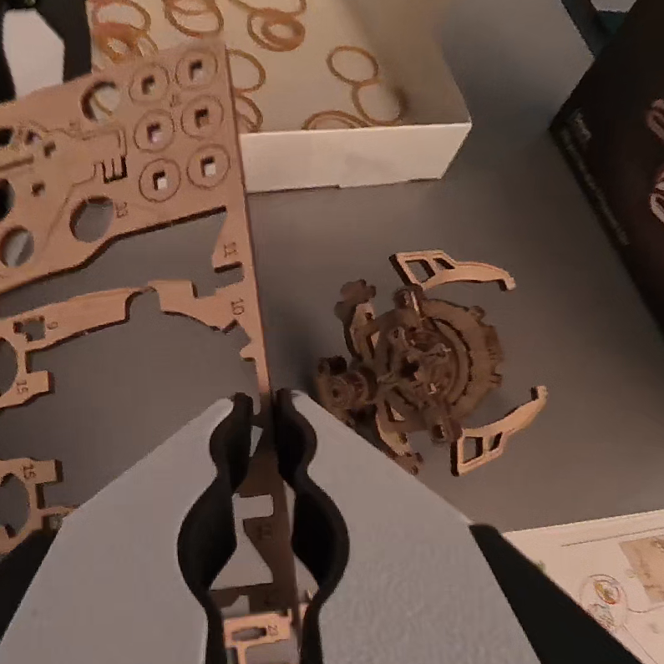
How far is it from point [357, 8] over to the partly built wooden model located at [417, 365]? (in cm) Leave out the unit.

26.1

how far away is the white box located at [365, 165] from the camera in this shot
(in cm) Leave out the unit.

33.1

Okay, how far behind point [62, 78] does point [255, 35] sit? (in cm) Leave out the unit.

15.9

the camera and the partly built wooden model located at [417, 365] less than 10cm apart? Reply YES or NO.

NO.

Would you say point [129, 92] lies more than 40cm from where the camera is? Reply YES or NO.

NO.

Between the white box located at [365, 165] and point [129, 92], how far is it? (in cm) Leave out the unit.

17.6

